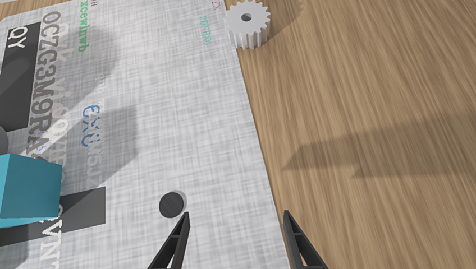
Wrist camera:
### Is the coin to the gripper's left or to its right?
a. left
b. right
a

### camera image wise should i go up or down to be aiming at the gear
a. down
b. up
b

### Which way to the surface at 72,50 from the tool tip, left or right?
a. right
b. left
b

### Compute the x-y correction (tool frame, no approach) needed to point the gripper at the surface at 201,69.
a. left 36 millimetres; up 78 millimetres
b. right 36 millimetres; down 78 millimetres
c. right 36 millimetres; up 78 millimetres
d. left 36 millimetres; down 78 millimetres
a

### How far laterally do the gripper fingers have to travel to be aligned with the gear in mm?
Right 13 millimetres

